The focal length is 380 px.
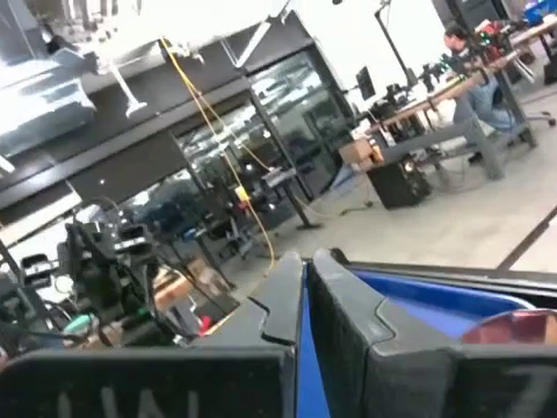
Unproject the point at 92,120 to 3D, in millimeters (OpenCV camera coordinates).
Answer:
(-2403, -1146, 4837)

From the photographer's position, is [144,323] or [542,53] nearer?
[144,323]

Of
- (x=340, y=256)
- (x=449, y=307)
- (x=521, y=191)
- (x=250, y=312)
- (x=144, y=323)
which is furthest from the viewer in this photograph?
(x=521, y=191)

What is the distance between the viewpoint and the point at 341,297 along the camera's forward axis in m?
0.07

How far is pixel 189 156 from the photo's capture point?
510.7 centimetres

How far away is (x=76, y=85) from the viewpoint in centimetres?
432.4

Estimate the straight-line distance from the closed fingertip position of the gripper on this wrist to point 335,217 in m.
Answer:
4.65

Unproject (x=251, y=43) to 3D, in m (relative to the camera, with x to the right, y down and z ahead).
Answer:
(-0.381, -2.302, 5.251)

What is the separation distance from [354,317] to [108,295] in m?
0.62

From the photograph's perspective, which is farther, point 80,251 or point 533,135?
point 533,135

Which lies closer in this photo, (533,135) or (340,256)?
(340,256)

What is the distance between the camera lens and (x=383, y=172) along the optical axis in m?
3.83

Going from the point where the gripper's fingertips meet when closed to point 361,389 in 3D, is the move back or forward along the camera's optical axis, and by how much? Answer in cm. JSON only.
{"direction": "back", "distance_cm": 4.7}

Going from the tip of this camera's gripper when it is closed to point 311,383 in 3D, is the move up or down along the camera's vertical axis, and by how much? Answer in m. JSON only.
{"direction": "down", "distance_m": 0.213}

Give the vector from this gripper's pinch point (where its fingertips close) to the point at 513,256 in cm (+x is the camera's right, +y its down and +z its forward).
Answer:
(127.2, 23.8, 195.2)

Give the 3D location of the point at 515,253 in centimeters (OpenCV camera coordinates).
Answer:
(130.0, 24.4, 207.0)

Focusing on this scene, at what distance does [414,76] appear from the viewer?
13.080 feet

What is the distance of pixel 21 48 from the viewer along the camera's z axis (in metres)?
3.47

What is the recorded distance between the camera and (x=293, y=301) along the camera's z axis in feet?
0.24

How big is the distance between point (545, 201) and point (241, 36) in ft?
14.20

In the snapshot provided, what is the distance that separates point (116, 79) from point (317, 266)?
550.5cm

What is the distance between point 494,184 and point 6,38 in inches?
171.58

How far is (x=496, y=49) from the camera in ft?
10.46

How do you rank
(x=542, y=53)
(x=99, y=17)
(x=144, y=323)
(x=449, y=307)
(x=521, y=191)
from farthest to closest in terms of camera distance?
(x=542, y=53) > (x=99, y=17) > (x=521, y=191) > (x=144, y=323) > (x=449, y=307)

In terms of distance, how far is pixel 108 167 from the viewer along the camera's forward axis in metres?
4.87

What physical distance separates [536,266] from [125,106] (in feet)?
15.69

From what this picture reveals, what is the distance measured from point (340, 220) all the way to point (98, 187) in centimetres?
310.8
